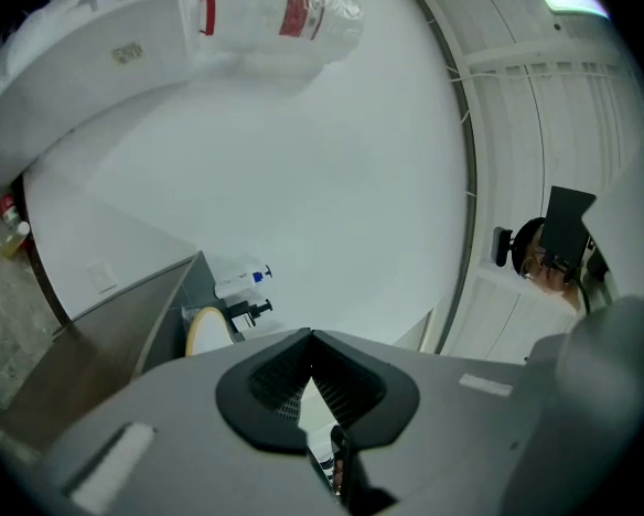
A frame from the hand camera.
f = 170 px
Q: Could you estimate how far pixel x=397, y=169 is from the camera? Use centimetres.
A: 68.4 cm.
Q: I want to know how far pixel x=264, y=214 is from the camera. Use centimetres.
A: Its depth is about 47.2 cm.
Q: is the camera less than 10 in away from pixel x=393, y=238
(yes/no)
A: no
